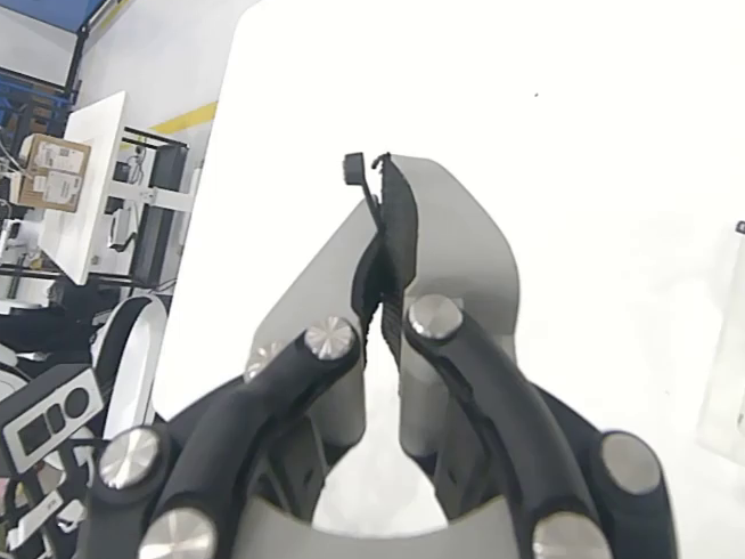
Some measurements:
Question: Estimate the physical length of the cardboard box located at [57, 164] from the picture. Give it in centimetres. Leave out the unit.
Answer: 22.7

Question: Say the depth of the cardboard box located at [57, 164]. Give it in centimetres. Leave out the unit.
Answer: 161.4

